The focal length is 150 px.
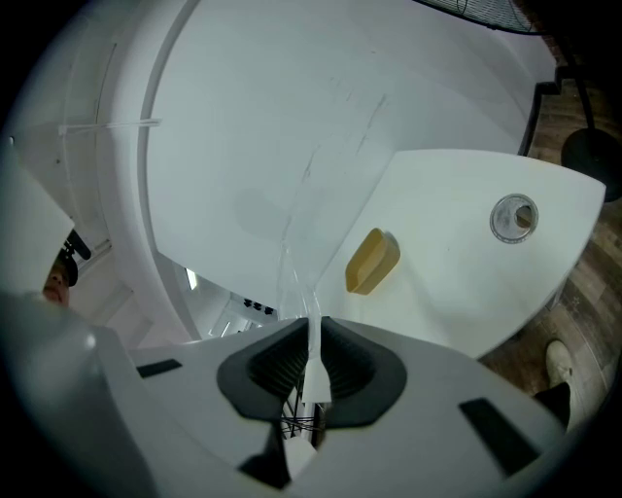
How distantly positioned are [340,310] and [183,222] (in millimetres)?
1111

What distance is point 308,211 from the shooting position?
0.659 metres

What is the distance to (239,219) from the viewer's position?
736 millimetres

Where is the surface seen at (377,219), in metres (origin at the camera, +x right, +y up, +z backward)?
(0.217, 0.093, -0.459)

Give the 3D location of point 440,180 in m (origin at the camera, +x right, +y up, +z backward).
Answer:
(0.269, 0.140, -0.232)

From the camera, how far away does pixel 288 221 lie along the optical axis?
0.700m

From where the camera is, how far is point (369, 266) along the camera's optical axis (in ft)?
1.237

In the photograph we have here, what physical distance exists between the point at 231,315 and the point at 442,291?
4.327 m

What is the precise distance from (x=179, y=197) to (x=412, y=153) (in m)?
1.214

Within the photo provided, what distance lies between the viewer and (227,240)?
0.829m

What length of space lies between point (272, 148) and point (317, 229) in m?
0.410

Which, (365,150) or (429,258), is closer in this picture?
(429,258)

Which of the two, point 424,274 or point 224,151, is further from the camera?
point 224,151

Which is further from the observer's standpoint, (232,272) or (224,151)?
(232,272)

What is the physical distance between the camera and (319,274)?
847 millimetres

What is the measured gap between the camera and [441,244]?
0.656 ft

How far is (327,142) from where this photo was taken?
49.6cm

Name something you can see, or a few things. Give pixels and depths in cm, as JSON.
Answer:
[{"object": "tan container", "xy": [371, 260], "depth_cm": 37.5}]
